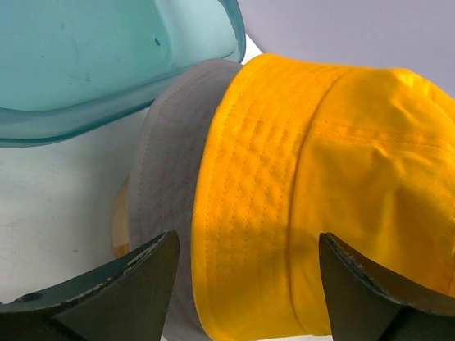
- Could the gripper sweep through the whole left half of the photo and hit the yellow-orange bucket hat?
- No.
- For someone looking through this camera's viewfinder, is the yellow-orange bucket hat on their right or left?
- Right.
